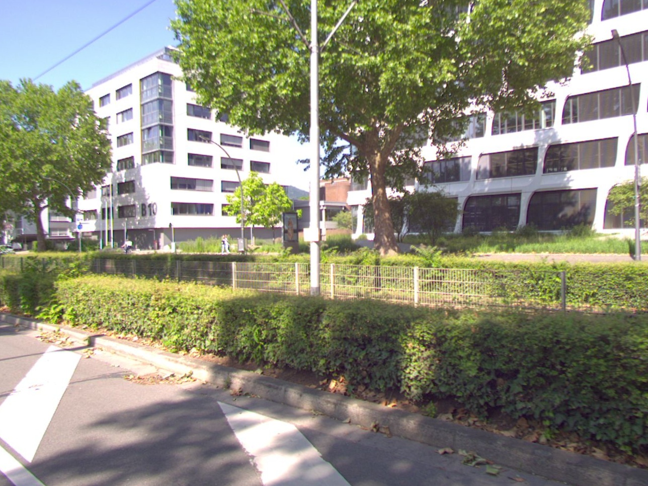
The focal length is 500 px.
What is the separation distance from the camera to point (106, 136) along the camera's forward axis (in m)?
64.4

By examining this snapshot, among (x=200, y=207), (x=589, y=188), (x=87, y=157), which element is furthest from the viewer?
(x=200, y=207)

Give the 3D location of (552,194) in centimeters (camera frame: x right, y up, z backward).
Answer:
(1811, 368, -3886)

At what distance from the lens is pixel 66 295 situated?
9.20m

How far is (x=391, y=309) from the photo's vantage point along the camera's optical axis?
33.7 ft

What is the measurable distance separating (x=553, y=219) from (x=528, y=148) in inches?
232

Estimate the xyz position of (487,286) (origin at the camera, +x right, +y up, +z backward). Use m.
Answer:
(3.72, -0.94, -11.21)

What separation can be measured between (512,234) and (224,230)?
43.2 metres

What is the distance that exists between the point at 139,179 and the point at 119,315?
216 feet

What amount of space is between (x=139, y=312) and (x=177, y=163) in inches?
2488

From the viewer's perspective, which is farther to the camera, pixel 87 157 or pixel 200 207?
pixel 200 207

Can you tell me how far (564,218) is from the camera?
38.2 m

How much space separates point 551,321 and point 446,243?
1098 inches

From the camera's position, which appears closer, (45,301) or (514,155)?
(45,301)

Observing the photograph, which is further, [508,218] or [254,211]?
[254,211]

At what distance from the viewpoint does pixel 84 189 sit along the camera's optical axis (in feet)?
196

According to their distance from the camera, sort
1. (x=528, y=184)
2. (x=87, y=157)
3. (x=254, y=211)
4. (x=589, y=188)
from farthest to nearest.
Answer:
1. (x=87, y=157)
2. (x=254, y=211)
3. (x=528, y=184)
4. (x=589, y=188)

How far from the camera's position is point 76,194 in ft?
204

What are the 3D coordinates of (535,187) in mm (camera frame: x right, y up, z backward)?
(16994, 4323, -39419)

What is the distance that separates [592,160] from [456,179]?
1152 cm

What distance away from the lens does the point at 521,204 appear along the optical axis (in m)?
40.2

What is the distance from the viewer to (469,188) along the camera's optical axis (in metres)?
43.4

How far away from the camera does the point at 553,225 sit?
38713mm
